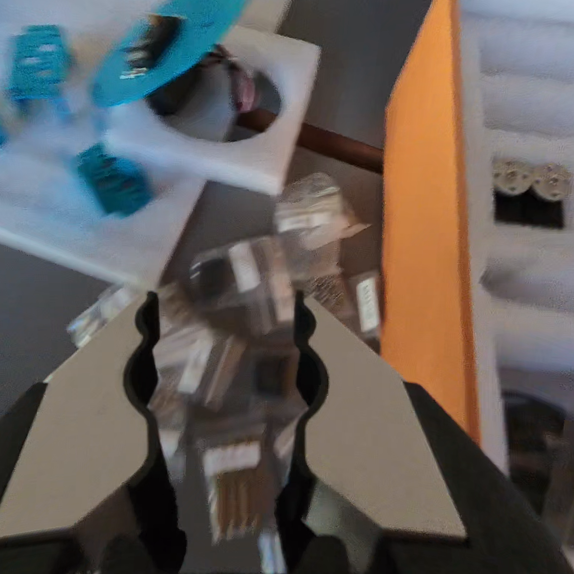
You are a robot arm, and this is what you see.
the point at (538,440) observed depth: 21 cm.
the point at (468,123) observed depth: 22 cm.
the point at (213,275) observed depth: 24 cm.
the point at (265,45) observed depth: 30 cm.
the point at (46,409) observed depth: 7 cm.
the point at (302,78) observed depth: 29 cm.
